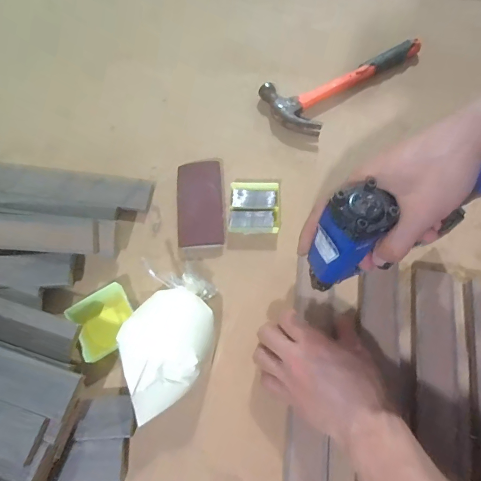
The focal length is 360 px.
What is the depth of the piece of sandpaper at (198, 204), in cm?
45.1
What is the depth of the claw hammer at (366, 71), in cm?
51.9
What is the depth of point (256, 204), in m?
0.44
